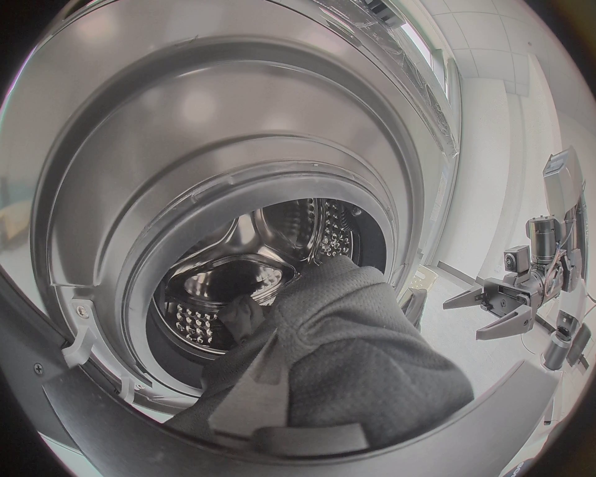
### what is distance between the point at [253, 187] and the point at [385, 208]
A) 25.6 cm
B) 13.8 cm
B) 13.8 cm

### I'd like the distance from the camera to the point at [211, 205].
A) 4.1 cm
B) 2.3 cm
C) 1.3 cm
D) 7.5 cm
D) 7.5 cm

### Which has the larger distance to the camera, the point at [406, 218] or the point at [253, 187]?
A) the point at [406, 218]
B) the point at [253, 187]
A) the point at [406, 218]

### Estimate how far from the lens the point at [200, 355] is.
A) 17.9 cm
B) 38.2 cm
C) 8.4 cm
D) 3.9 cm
A) 17.9 cm

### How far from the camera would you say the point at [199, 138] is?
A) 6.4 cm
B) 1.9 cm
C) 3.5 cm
A) 6.4 cm

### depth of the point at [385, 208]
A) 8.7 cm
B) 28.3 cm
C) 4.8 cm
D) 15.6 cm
D) 15.6 cm

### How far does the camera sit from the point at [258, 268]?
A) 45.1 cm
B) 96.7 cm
A) 45.1 cm

